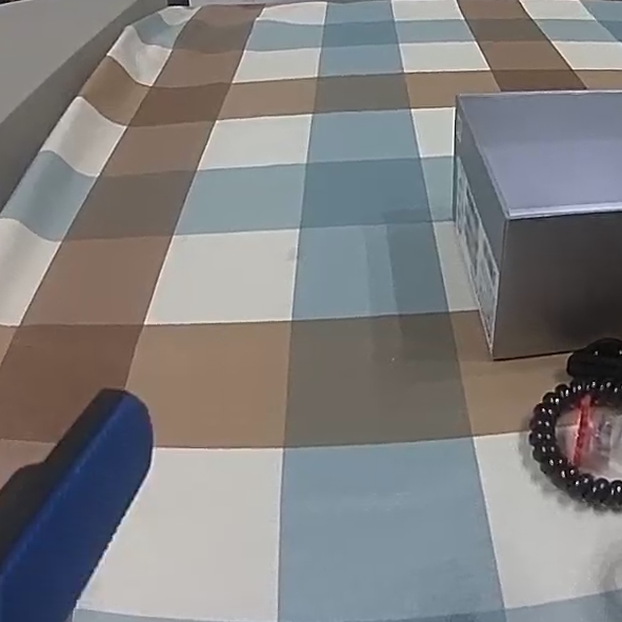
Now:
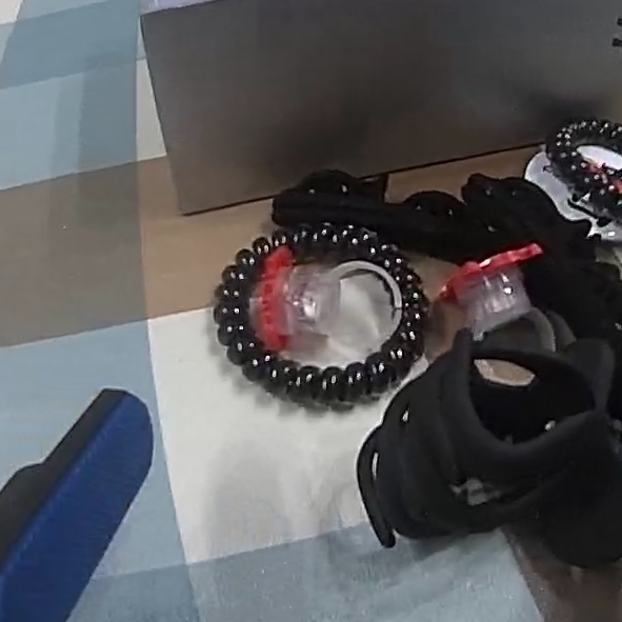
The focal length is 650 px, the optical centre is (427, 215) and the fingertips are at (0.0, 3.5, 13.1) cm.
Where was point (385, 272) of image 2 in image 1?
out of view
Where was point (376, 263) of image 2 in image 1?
out of view
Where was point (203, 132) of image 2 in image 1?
[520, 305]
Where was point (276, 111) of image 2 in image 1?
[574, 293]
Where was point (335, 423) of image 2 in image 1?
[613, 519]
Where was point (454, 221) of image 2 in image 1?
out of view
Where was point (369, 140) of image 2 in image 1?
out of view
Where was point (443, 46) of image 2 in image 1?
out of view
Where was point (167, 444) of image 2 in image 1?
[492, 526]
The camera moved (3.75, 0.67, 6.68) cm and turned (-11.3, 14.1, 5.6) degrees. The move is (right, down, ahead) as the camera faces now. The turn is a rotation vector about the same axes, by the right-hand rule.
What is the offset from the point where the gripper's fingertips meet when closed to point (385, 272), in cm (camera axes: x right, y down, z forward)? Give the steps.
In image 1: out of view, so can't triangulate
Depth ≈ 14.8 cm
Right of the camera = (x - centre x) * depth / focal length = (385 - 427) * 14.8 / 650 = -1.0 cm
Down from the camera = (y - centre y) * depth / focal length = (272 - 215) * 14.8 / 650 = 1.3 cm
Offset = (right, down, depth) - fingertips = (-1.0, 1.3, 14.8) - (0.0, 3.5, 13.1) = (-1.0, -2.2, 1.7) cm
Between the fingers? no
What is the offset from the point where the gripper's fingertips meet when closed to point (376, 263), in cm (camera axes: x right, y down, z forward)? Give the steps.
In image 1: out of view, so can't triangulate
Depth ≈ 16.2 cm
Right of the camera = (x - centre x) * depth / focal length = (376 - 427) * 16.2 / 650 = -1.3 cm
Down from the camera = (y - centre y) * depth / focal length = (263 - 215) * 16.2 / 650 = 1.2 cm
Offset = (right, down, depth) - fingertips = (-1.3, 1.2, 16.2) - (0.0, 3.5, 13.1) = (-1.3, -2.3, 3.1) cm
Between the fingers? no
